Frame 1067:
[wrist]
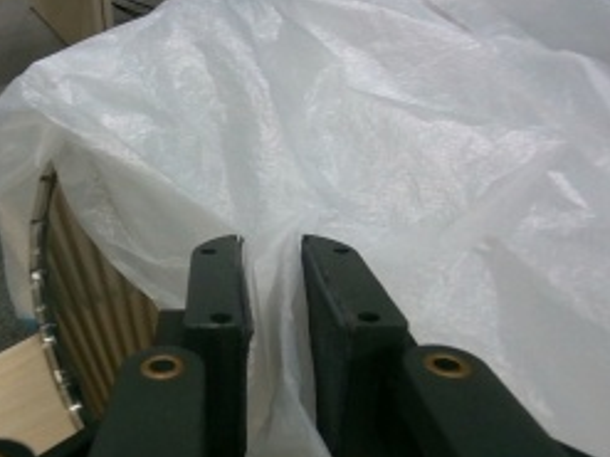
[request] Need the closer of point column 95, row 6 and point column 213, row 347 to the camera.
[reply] point column 213, row 347
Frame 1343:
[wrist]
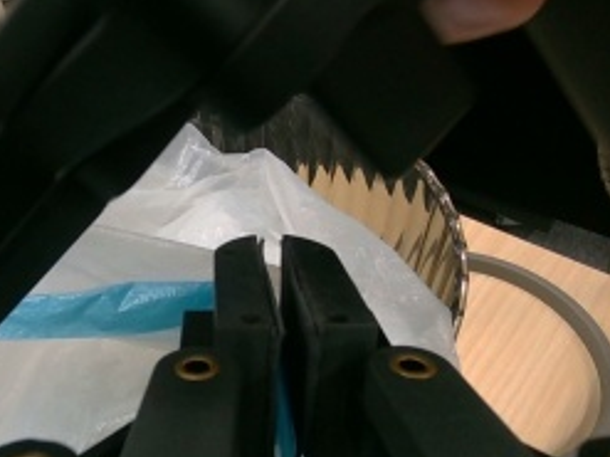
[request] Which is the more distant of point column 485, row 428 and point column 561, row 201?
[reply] point column 561, row 201
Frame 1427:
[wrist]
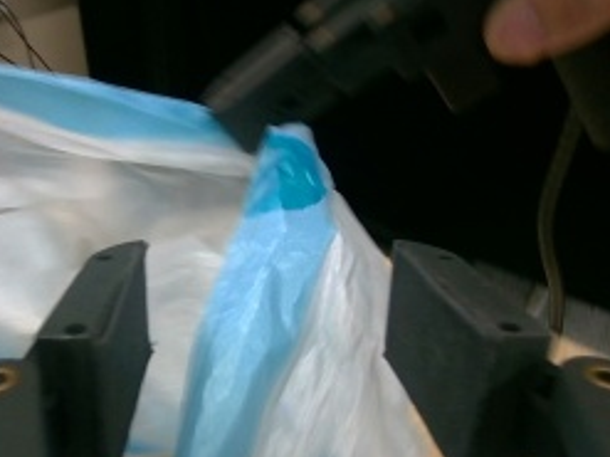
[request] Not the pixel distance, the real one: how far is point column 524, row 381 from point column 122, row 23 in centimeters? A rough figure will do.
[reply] 145
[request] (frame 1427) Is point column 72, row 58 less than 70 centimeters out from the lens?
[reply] no
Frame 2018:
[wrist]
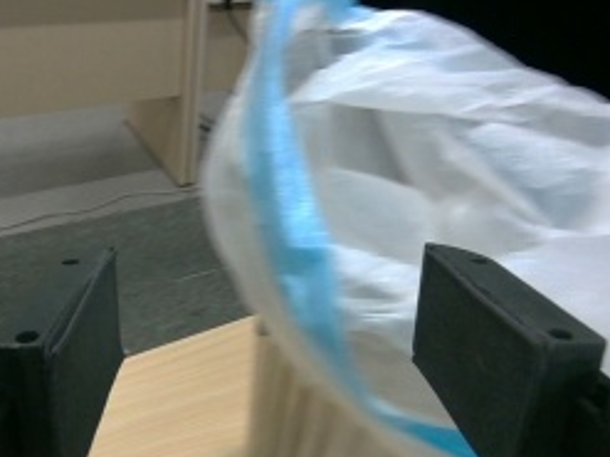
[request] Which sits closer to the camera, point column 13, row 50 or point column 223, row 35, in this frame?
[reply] point column 13, row 50
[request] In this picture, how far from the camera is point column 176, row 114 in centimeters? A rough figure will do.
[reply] 166
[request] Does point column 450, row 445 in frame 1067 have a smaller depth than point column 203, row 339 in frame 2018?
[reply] yes
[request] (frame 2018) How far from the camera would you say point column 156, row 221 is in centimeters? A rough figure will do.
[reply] 160
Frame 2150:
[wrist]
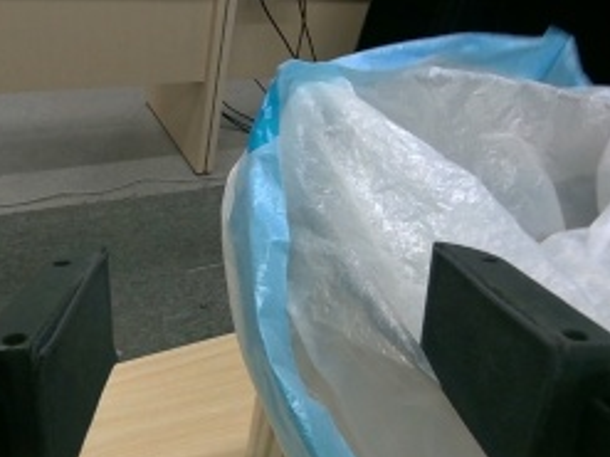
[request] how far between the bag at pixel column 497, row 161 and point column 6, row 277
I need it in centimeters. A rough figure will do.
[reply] 126
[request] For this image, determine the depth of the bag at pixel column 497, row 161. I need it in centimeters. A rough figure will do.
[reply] 25
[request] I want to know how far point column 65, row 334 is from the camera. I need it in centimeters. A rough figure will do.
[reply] 7
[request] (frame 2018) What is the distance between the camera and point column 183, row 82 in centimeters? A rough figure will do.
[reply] 157
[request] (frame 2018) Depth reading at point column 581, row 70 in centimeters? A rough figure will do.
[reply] 120
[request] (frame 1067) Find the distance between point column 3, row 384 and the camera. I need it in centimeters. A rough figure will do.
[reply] 33
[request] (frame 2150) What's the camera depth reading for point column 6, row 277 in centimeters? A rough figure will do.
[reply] 120
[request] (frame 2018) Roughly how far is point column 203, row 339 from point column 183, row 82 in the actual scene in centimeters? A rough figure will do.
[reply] 127
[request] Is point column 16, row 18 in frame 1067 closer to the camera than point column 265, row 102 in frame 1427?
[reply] no
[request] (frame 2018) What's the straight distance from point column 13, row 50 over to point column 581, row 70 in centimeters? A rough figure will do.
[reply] 128
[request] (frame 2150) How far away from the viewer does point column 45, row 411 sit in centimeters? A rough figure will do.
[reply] 6
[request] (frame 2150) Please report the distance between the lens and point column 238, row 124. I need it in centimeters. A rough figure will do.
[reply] 205
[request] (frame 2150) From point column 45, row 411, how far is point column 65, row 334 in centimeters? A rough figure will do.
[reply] 1
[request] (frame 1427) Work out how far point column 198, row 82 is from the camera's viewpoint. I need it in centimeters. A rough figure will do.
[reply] 143
